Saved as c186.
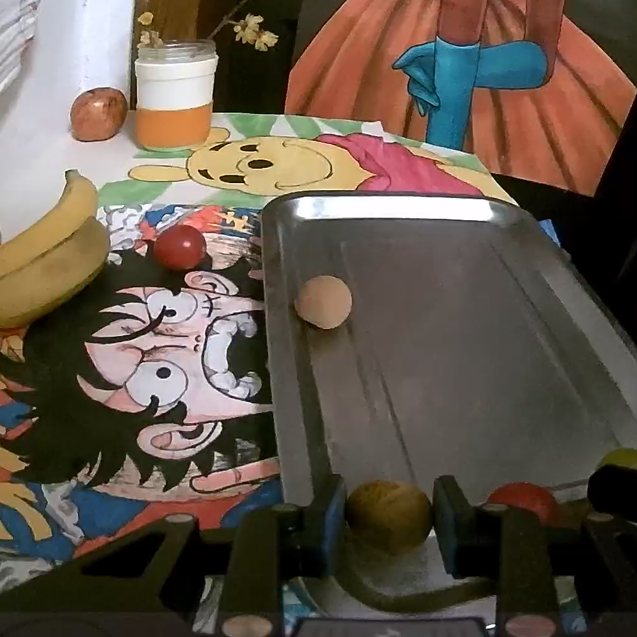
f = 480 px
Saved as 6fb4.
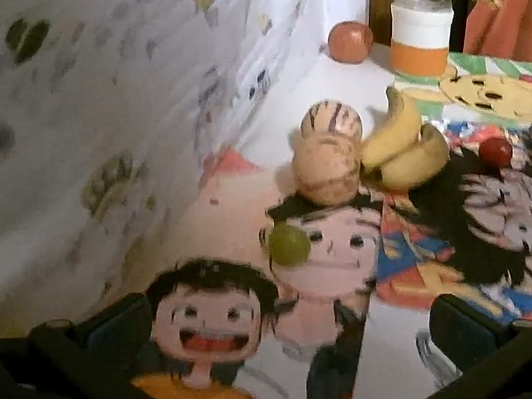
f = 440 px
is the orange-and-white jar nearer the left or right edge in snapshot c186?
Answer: left
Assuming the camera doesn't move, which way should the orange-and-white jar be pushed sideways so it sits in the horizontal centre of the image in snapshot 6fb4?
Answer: left
